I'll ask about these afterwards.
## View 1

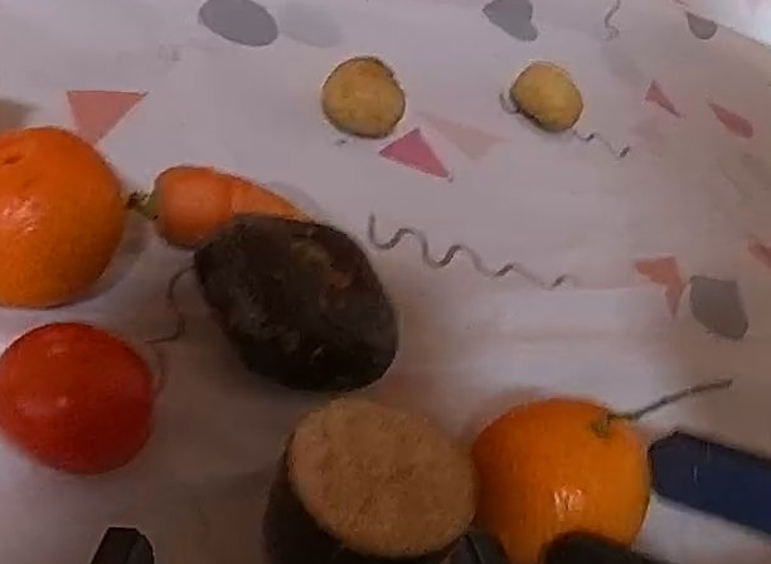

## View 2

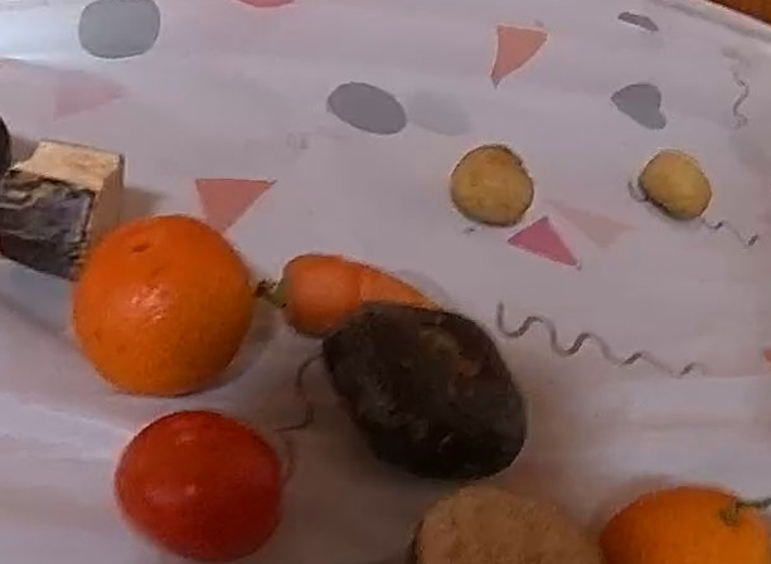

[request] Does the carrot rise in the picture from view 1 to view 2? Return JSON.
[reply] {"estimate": "no"}
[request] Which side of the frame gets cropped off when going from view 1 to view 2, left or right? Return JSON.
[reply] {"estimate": "right"}
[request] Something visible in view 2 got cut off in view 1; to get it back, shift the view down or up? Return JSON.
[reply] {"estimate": "up"}
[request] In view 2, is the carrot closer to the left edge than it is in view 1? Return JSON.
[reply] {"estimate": "no"}
